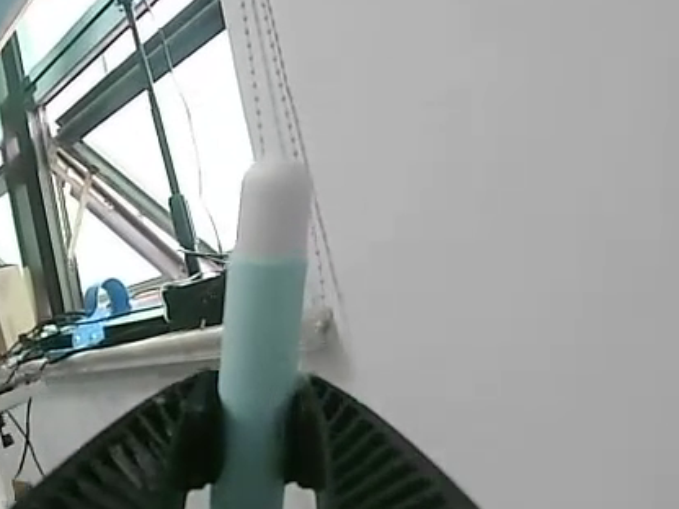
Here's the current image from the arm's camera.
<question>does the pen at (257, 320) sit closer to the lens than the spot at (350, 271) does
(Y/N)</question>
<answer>Y.</answer>
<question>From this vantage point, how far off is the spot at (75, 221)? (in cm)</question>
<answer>120.4 cm.</answer>
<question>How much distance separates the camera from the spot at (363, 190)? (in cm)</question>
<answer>59.8 cm.</answer>
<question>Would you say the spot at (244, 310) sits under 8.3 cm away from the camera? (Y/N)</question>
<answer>N.</answer>
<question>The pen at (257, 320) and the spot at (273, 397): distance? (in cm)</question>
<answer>1.4 cm.</answer>
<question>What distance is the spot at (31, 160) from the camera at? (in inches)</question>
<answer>47.4 in.</answer>
